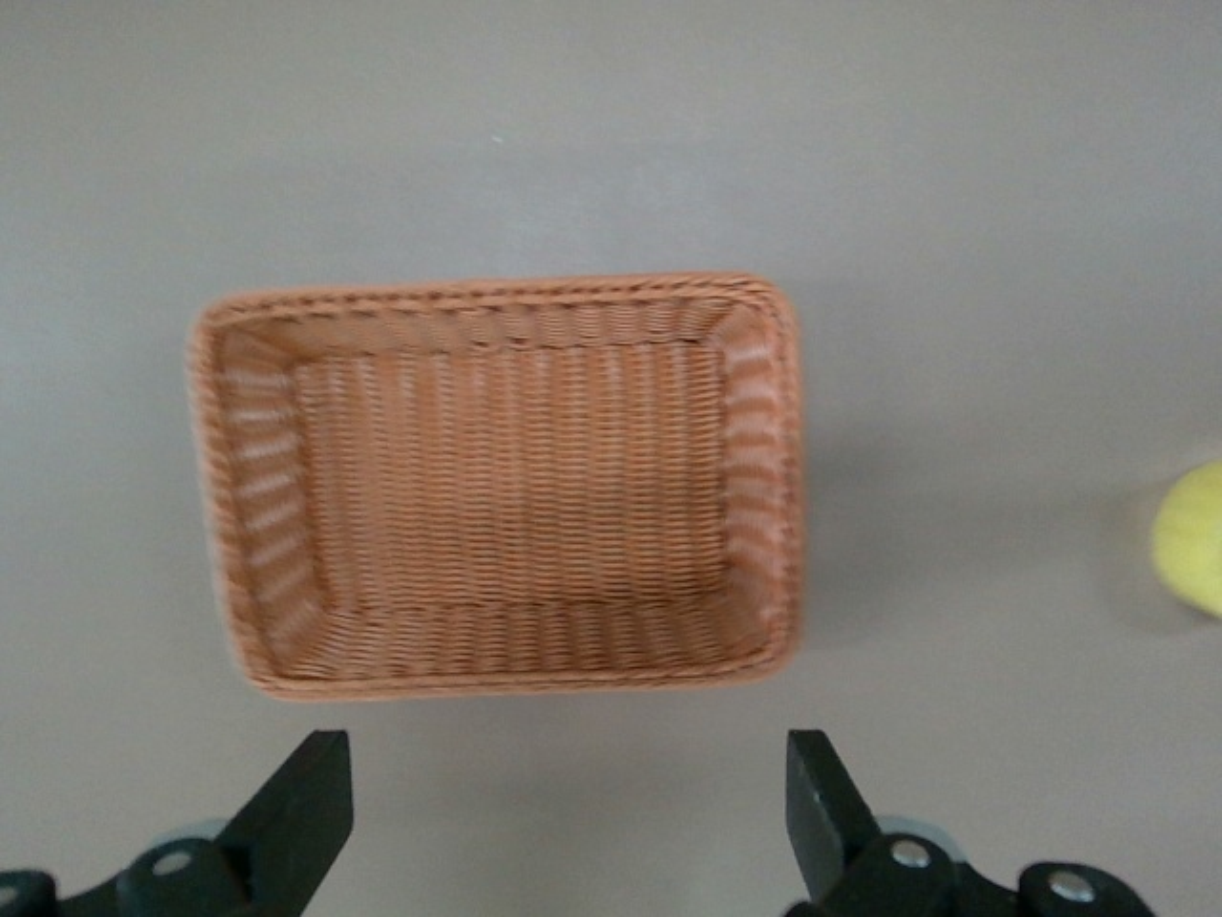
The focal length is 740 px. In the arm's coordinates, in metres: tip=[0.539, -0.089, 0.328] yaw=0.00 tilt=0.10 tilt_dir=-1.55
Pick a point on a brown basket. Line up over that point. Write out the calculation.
Brown basket: at (485, 486)
Spot straight below the gripper: (600, 467)
Offset right in the picture: about -0.075 m
Offset up in the picture: about -0.010 m
Picture right, in the arm's axes = (cos(yaw), sin(yaw)) = (cos(0.00), sin(0.00)) = (1.000, 0.000)
Picture up, in the arm's axes = (-sin(yaw), cos(yaw)) = (0.000, 1.000)
Move = offset right * picture right + offset up * picture up = -0.075 * (1.000, 0.000) + (-0.010) * (0.000, 1.000) = (-0.075, -0.010) m
Goal = tip + move = (0.539, -0.089) + (-0.075, -0.010) = (0.464, -0.099) m
Length of the move = sqrt((-0.075)^2 + (-0.010)^2) = 0.076 m
Already lined up (within 0.02 m)? 0.076 >= 0.02, so no
